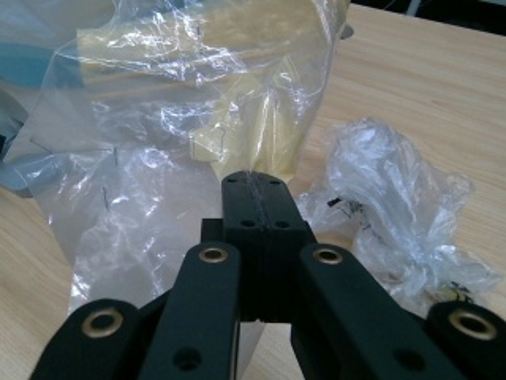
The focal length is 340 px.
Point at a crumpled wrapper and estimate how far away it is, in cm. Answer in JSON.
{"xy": [394, 206], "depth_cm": 17.6}
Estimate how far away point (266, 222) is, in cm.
8.6
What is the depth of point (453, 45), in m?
0.382
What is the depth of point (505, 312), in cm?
19.1
